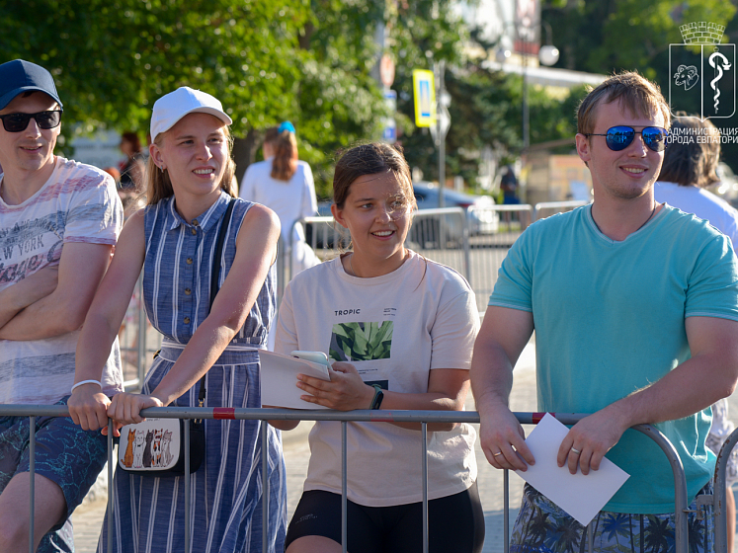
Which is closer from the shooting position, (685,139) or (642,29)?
(685,139)

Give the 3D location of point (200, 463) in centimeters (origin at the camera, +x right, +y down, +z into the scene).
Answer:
(-53, 59, 292)

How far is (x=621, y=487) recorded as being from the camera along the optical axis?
2.50 m

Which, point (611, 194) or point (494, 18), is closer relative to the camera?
point (611, 194)

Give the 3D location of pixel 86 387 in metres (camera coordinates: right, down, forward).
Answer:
(-0.86, 0.34, 2.81)

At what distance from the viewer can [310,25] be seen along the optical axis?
66.1 ft

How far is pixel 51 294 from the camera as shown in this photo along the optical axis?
3033 mm

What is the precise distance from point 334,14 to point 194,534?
54.8 feet

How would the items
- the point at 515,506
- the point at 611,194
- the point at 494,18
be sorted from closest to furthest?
the point at 611,194, the point at 515,506, the point at 494,18

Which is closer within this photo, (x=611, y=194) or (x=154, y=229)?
(x=611, y=194)

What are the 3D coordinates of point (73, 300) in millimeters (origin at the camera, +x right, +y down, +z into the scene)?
(-968, 79, 3038)

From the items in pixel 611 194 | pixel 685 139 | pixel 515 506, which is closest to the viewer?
pixel 611 194

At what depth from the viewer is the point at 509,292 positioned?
8.83ft

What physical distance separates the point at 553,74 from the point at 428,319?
4875cm

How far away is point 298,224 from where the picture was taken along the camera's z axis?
22.8 ft

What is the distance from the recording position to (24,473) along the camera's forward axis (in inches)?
112

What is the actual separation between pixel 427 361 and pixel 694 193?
7.13 ft

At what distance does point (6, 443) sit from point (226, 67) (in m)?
13.3

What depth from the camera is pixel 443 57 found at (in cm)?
2085

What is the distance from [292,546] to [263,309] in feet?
2.58

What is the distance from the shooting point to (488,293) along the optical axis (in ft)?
33.1

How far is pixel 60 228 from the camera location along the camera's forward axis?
3131 millimetres

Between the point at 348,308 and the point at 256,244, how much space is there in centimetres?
37
